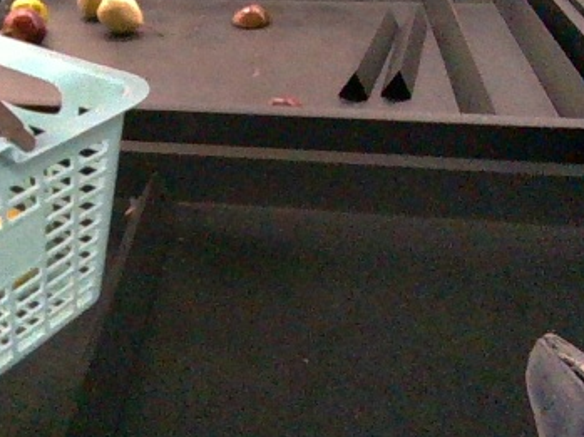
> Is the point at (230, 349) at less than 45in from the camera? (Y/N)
Y
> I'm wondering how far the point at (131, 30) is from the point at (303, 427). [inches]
32.5in
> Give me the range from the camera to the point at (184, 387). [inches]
23.5in
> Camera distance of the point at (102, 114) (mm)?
417mm
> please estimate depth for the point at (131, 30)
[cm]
115.9cm
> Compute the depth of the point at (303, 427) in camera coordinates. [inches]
23.1in
